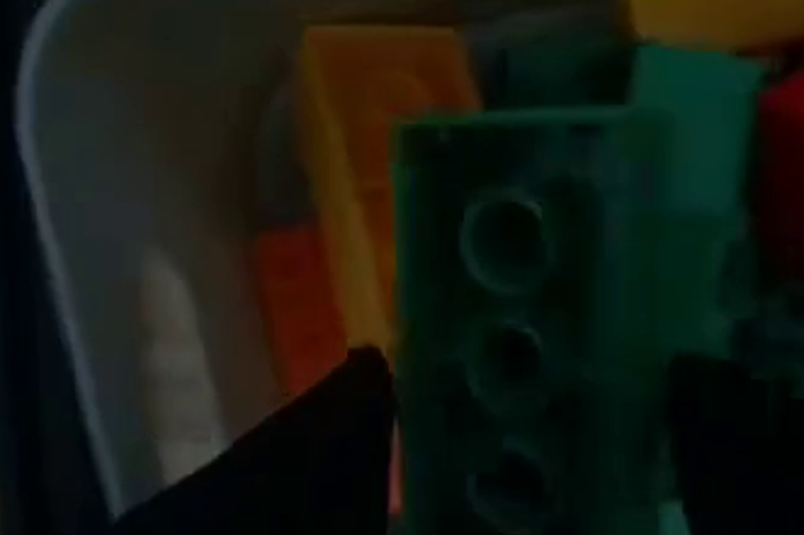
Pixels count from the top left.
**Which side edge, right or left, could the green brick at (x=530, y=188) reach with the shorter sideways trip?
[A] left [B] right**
[B] right

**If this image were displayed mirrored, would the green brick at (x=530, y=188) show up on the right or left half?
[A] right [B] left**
[B] left

